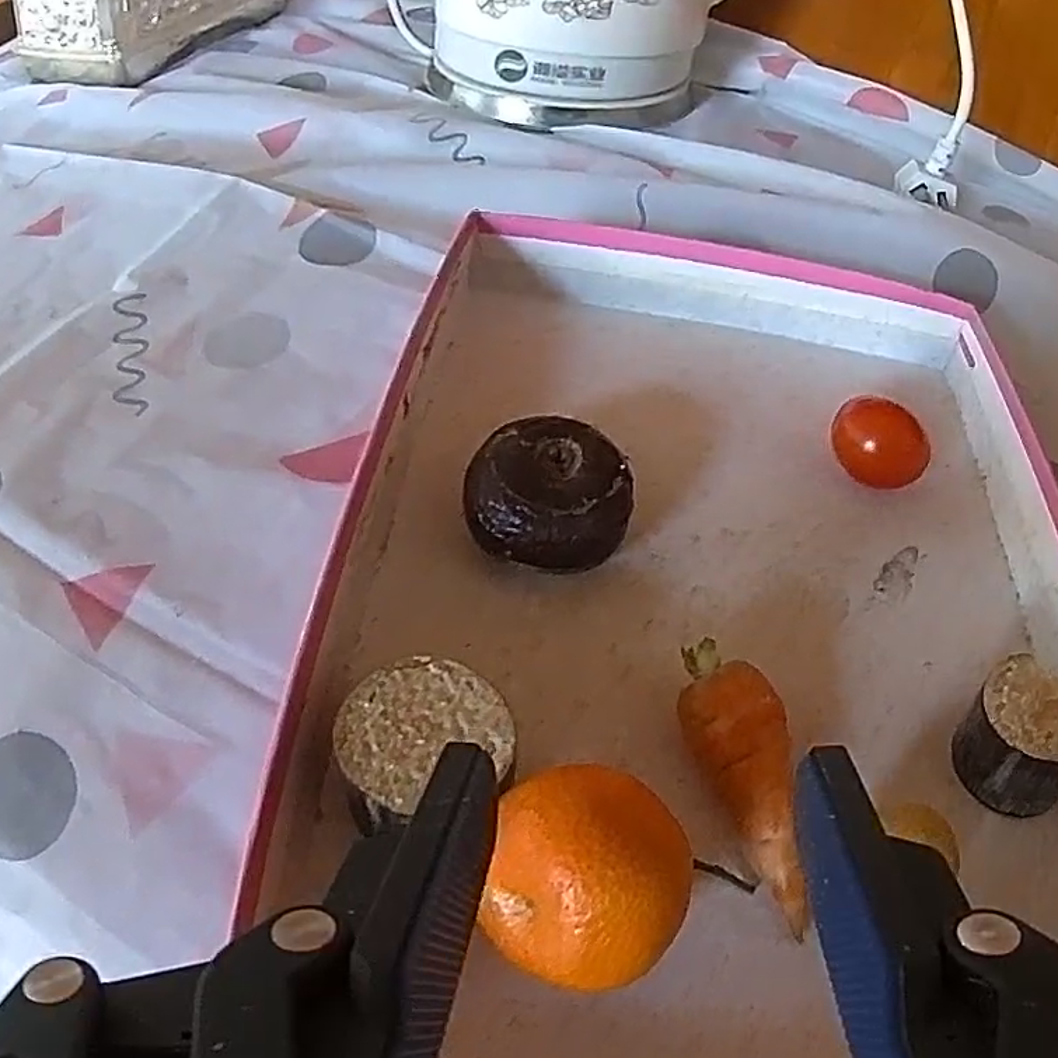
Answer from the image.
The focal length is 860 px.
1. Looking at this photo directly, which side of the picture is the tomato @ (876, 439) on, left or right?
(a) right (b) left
a
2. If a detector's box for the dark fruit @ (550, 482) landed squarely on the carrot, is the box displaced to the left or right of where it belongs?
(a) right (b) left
a
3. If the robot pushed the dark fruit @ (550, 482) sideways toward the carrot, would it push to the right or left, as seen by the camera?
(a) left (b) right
b
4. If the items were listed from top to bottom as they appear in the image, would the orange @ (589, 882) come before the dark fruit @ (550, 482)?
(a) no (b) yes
a
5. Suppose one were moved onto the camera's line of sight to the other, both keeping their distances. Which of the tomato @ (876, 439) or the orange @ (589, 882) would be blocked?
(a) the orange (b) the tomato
b
